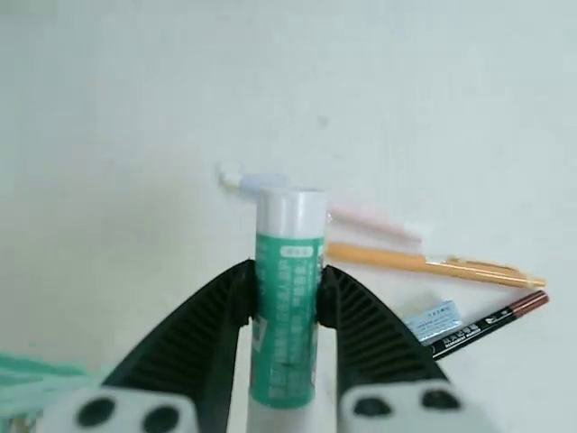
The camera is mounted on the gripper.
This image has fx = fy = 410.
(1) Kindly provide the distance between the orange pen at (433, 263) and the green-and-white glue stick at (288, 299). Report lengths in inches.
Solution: 7 in
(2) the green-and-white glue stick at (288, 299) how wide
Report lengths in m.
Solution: 0.02 m
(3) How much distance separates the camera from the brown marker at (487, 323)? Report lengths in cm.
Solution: 26 cm
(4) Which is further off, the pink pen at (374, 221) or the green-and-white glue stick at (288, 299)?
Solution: the pink pen
